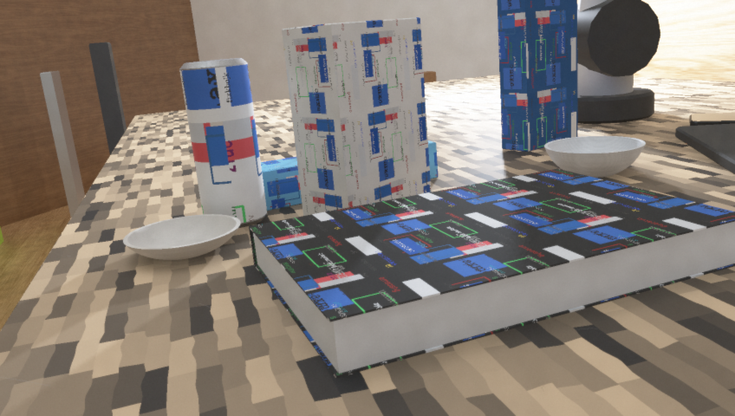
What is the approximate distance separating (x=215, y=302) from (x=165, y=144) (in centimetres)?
73.2

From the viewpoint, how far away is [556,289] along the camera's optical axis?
1.041ft

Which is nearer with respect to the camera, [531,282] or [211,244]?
[531,282]

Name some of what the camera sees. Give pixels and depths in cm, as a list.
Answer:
- book (478, 261): 32.5 cm
- box (358, 112): 48.3 cm
- bowl (595, 160): 56.0 cm
- can (224, 139): 50.1 cm

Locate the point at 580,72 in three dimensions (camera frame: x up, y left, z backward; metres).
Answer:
(0.190, -0.298, -0.897)

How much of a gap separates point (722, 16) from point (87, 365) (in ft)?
4.165

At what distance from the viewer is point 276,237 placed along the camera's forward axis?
39.4 cm

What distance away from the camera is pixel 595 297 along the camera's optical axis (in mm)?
328

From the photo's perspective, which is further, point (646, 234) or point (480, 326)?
point (646, 234)

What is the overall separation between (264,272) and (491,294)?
0.165 meters

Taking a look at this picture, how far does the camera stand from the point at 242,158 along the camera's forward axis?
51.1cm

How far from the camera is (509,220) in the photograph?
0.387m

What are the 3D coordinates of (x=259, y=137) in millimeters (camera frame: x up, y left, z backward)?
(114, 173, -1029)

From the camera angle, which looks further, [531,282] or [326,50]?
[326,50]

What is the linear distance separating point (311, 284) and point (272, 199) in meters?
0.267

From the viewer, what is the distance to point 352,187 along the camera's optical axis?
1.602 feet

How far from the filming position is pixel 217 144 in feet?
1.646

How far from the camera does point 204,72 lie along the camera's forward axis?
0.487 m
